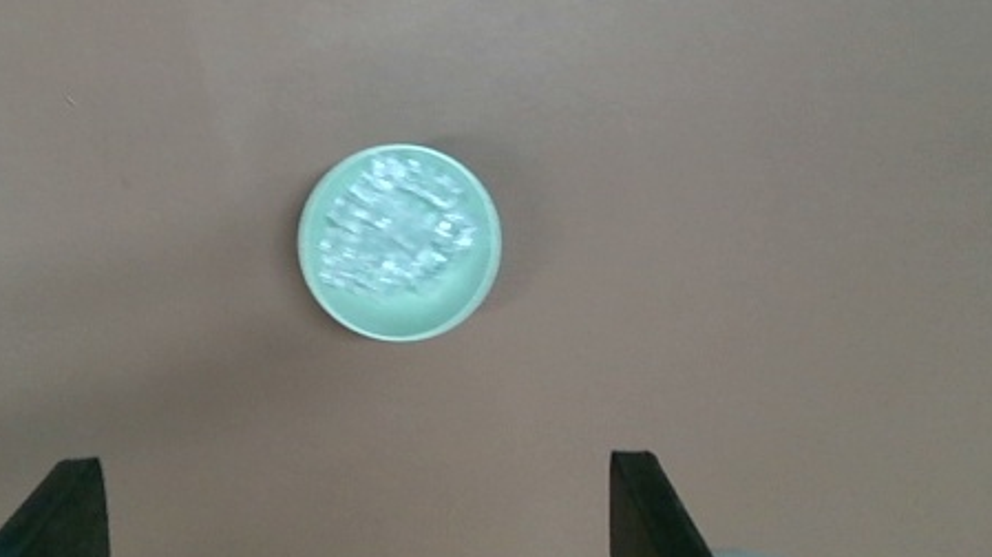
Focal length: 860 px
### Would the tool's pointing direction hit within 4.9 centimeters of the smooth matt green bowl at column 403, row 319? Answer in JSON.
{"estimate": false}

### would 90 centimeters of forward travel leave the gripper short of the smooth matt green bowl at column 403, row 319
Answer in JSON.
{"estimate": false}

